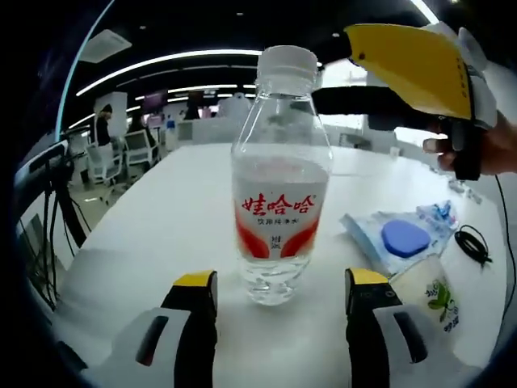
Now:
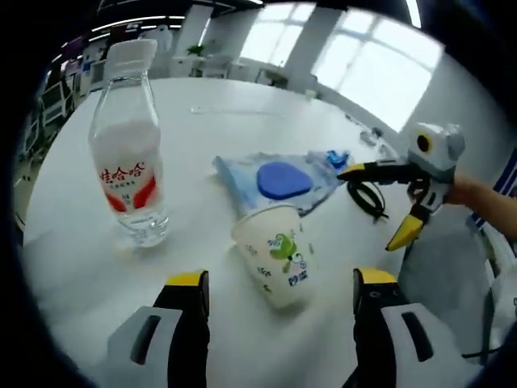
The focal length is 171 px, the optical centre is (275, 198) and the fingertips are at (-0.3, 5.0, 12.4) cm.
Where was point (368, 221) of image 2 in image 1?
[477, 268]
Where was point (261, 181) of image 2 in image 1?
[387, 239]
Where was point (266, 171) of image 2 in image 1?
[390, 229]
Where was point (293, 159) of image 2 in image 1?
[408, 216]
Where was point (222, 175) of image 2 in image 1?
[353, 234]
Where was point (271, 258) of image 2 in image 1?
[430, 308]
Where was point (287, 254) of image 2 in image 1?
[444, 302]
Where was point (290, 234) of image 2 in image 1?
[442, 281]
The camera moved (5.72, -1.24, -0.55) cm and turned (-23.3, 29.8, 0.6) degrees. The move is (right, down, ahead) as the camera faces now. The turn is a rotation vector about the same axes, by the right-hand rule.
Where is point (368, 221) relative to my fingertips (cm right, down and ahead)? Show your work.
Match in image 1: (477, 268)
Lens distortion: too large to triangulate
Estimated depth ≈ 30.6 cm
Right of the camera ≈ 18.8 cm
Down from the camera ≈ 4.7 cm
Offset = (right, down, depth) - fingertips = (18.8, 4.7, 30.6) - (-0.3, 5.0, 12.4) = (19.1, -0.3, 18.2) cm
Is that point where the fingertips would close? no
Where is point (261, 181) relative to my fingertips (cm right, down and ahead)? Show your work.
Match in image 1: (387, 239)
Lens distortion: too large to triangulate
Estimated depth ≈ 25.1 cm
Right of the camera = (x - centre x) * depth / focal length = (261 - 275) * 25.1 / 171 = -2.1 cm
Down from the camera = (y - centre y) * depth / focal length = (181 - 198) * 25.1 / 171 = -2.5 cm
Offset = (right, down, depth) - fingertips = (-2.1, -2.5, 25.1) - (-0.3, 5.0, 12.4) = (-1.8, -7.5, 12.7) cm
Is that point where the fingertips would close? no
